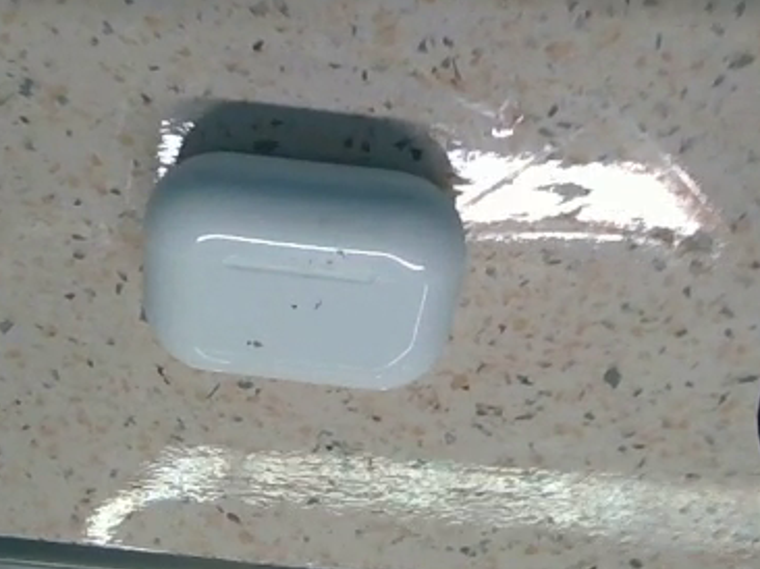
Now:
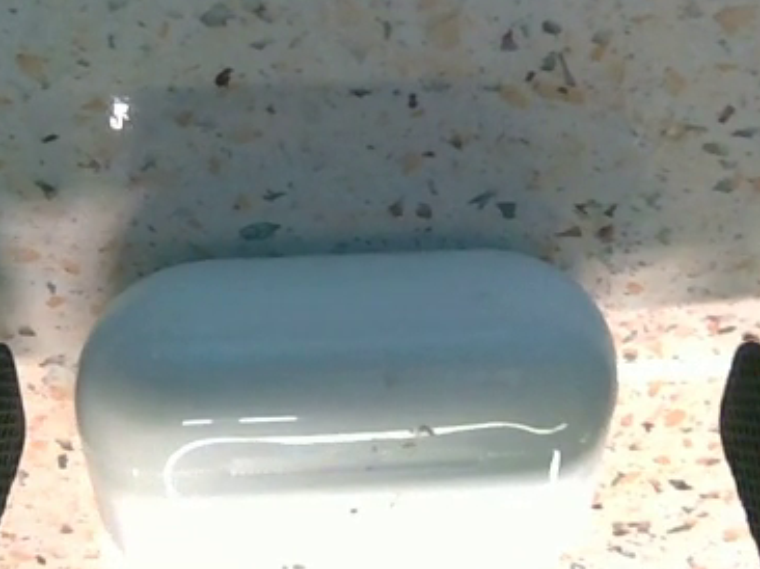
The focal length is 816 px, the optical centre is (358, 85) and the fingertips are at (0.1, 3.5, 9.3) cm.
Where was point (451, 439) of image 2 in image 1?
[355, 261]
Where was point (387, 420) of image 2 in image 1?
[318, 241]
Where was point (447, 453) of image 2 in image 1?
[352, 274]
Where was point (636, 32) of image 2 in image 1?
[498, 51]
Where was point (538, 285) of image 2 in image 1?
[423, 191]
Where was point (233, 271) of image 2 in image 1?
[246, 158]
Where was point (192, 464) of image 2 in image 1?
[205, 250]
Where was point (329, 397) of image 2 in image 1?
[287, 224]
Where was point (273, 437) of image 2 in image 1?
[253, 239]
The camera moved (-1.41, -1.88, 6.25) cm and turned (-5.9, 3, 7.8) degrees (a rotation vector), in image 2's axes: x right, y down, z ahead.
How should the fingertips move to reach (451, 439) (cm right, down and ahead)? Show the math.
In image 1: (355, 261)
Lens distortion: small
Without the rotation = (355, 261) rotated by (5.9, -3, -7.8) degrees = (331, 177)
Shift in y = 177 - 439 = -262 px
Pixels from centre = 177 - 85 = 92 px
Depth = (focal length * move down - pixels from centre * move ahead) / shift = (816 * (-1.88) - 92 * 6.25) / (-262) = (-1534.08 - 575) / (-262) = -2109.08 / (-262) = 8.0 cm
Right of the camera = (x - centre x) * depth / focal length = (451 - 358) * 8.0 / 816 = 0.9 cm
Down from the camera = (y - centre y) * depth / focal length = (439 - 85) * 8.0 / 816 = 3.5 cm
From the fingertips = (right, down, depth) - fingertips = (0.9, 3.5, 8.0) - (0.1, 3.5, 9.3) = (0.8, 0.0, -1.3) cm
Would the fingertips close on that exact spot? yes
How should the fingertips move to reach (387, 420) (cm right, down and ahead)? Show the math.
In image 1: (318, 241)
Lens distortion: small
Without the rotation = (318, 241) rotated by (5.9, -3, -7.8) degrees = (292, 163)
Shift in y = 163 - 420 = -257 px
Pixels from centre = 163 - 85 = 78 px
Depth = (focal length * move down - pixels from centre * move ahead) / shift = (816 * (-1.88) - 78 * 6.25) / (-257) = (-1534.08 - 487.5) / (-257) = -2021.58 / (-257) = 7.9 cm
Right of the camera = (x - centre x) * depth / focal length = (387 - 358) * 7.9 / 816 = 0.3 cm
Down from the camera = (y - centre y) * depth / focal length = (420 - 85) * 7.9 / 816 = 3.2 cm
From the fingertips = (right, down, depth) - fingertips = (0.3, 3.2, 7.9) - (0.1, 3.5, 9.3) = (0.2, -0.3, -1.4) cm
Would the fingertips close on that exact spot? yes
